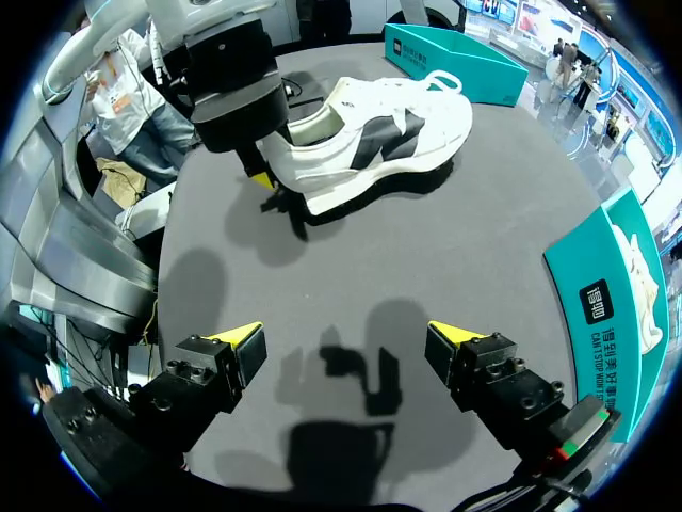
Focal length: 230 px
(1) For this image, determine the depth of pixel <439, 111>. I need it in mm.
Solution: approx. 253 mm
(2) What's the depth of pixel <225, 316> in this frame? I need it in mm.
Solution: approx. 253 mm
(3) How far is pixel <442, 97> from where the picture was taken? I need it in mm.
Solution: approx. 256 mm
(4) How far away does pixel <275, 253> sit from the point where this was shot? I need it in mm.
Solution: approx. 287 mm
